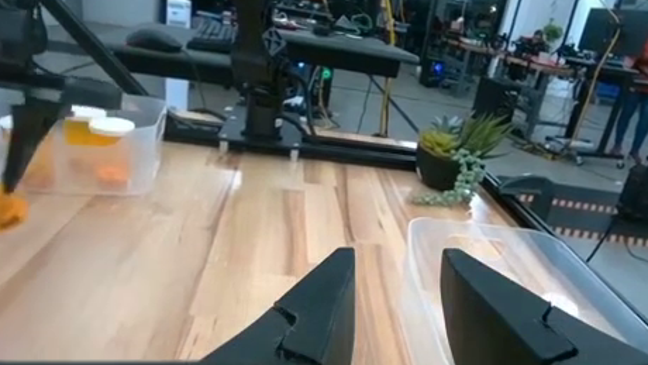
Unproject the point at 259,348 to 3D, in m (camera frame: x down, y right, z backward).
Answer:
(0.022, -0.008, -0.061)

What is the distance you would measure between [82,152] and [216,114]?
331 mm

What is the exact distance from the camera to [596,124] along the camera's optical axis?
13.577 feet

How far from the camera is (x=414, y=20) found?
482.6 centimetres

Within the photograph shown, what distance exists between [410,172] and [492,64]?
14.044ft

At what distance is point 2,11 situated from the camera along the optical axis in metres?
0.316

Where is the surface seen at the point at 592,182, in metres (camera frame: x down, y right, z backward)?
(0.000, 2.222, -3.580)

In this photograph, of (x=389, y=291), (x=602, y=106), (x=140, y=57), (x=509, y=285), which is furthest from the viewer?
(x=602, y=106)

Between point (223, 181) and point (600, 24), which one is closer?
point (223, 181)

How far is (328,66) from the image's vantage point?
1.093 metres

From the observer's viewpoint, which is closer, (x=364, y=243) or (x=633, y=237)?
(x=364, y=243)

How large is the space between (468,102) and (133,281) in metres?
4.696

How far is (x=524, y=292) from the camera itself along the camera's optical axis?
7.8 centimetres

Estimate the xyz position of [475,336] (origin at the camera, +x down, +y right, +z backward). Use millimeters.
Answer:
(28, 28, -82)

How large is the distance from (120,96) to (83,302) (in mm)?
183

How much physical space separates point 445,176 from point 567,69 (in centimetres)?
366.7

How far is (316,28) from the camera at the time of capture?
3.969 feet

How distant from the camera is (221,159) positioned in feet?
2.106

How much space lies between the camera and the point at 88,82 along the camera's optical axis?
1.269 feet

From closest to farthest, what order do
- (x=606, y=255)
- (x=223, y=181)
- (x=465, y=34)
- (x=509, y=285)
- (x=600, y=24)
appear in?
(x=509, y=285) → (x=223, y=181) → (x=606, y=255) → (x=600, y=24) → (x=465, y=34)

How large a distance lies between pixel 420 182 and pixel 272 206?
0.860 ft

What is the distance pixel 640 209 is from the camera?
2.959 metres

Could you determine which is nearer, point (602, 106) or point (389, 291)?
point (389, 291)
